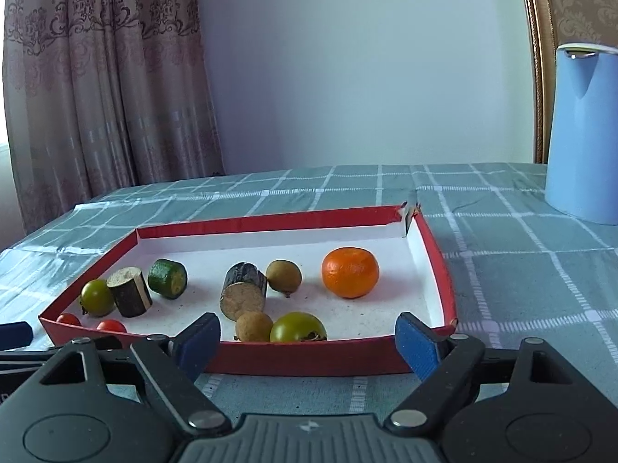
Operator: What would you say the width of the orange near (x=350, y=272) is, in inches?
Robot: 2 inches
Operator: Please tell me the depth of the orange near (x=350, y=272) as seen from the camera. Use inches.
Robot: 10 inches
